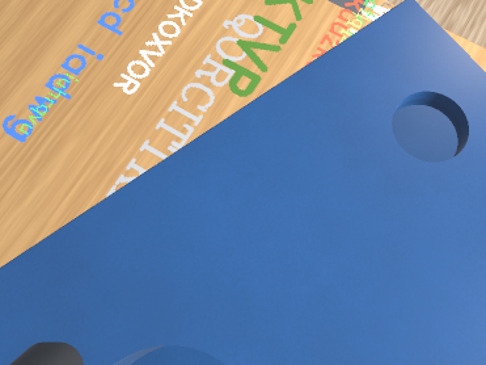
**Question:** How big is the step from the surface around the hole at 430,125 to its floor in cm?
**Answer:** 0.8

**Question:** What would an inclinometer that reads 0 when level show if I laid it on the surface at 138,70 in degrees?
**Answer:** 0

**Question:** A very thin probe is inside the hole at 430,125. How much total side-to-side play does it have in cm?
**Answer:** 2.3

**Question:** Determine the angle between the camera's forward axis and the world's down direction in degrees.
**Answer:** 19

